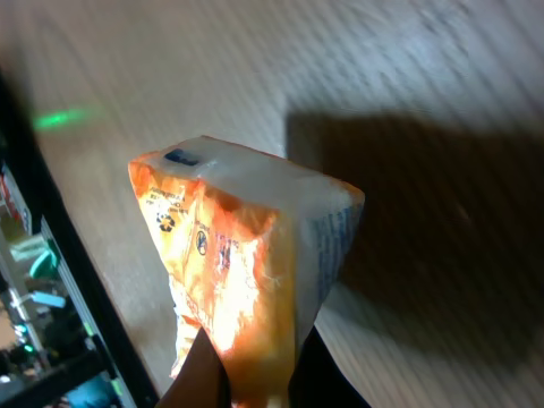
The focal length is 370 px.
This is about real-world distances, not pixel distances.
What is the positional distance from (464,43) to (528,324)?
0.187 feet

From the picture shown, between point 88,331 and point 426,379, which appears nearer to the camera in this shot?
point 426,379

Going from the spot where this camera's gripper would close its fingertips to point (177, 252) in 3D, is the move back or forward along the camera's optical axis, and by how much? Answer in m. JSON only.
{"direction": "back", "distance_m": 0.018}

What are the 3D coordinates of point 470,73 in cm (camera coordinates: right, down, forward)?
(3.6, -2.4, 7.0)

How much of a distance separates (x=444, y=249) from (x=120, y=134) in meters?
0.17

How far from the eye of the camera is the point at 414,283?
0.307 ft

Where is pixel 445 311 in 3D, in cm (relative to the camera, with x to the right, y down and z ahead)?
(4.1, 2.5, 9.0)

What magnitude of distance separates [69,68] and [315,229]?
0.21m

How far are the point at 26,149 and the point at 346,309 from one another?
1.202 ft

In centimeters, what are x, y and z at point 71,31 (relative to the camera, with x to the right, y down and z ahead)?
(-10.9, -9.4, 19.1)

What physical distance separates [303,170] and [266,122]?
41mm

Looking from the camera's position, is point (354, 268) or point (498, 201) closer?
point (498, 201)

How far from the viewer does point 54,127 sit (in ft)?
0.89

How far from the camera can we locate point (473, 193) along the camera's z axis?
3.01 inches

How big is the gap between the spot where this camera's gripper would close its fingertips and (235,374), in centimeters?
2.7

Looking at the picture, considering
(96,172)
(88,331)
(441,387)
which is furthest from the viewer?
(88,331)

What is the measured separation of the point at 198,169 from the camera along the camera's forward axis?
0.07m

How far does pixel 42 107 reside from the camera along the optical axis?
280mm

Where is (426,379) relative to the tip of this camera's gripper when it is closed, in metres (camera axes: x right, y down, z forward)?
(0.048, 0.012, 0.006)

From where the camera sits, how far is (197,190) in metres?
0.07

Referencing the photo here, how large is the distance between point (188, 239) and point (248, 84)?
0.191 feet

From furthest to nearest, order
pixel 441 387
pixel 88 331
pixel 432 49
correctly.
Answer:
pixel 88 331 → pixel 441 387 → pixel 432 49

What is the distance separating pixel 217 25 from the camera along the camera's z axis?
0.366 feet

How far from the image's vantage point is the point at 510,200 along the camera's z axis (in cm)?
7.2

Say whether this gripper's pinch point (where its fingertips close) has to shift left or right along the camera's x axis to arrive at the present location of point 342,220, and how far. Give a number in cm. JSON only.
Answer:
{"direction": "right", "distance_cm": 1.9}

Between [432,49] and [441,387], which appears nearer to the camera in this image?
[432,49]

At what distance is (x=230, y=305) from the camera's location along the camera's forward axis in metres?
0.07
